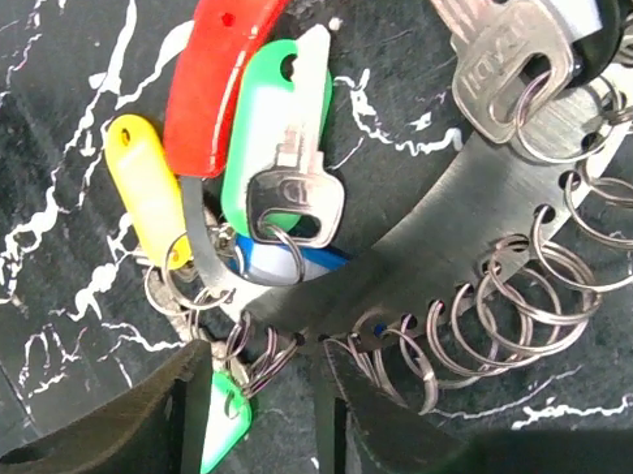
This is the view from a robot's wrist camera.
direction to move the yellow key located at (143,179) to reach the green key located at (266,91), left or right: right
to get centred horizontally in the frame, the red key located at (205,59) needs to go right.
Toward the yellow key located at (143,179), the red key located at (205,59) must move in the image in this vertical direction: down.
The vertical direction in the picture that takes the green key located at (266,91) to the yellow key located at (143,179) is down.
